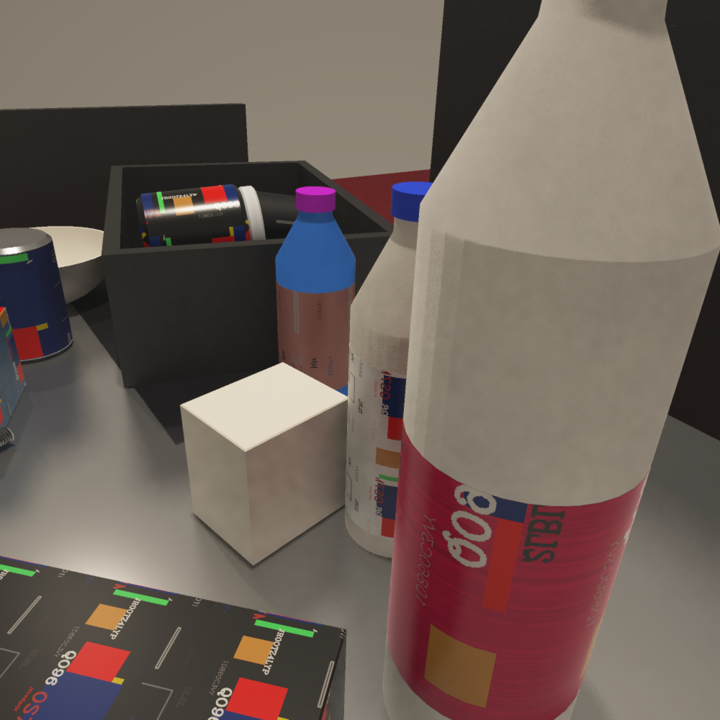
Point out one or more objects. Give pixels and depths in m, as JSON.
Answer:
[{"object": "bottle", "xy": [315, 291], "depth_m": 0.463}]

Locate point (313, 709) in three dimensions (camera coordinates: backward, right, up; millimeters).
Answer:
(-215, -16, -124)

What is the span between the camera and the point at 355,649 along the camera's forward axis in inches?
12.33

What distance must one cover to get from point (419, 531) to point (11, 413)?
16.09 inches

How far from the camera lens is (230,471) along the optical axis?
0.340 m

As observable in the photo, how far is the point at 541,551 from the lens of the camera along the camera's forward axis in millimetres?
193

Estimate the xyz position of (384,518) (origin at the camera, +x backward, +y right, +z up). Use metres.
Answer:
(-0.356, 0.015, -0.093)

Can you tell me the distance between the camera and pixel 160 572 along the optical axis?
0.354 metres

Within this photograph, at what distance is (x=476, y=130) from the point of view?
0.170 metres

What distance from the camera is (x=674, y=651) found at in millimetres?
318

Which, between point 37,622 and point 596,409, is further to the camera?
point 37,622

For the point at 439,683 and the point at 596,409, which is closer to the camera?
the point at 596,409

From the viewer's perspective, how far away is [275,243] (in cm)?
51.8

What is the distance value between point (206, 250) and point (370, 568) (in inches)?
11.36

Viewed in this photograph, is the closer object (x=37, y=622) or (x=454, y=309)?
(x=454, y=309)

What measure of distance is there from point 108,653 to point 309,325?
28.7 cm

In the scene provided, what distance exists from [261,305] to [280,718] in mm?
375

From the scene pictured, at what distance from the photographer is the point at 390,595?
262 mm
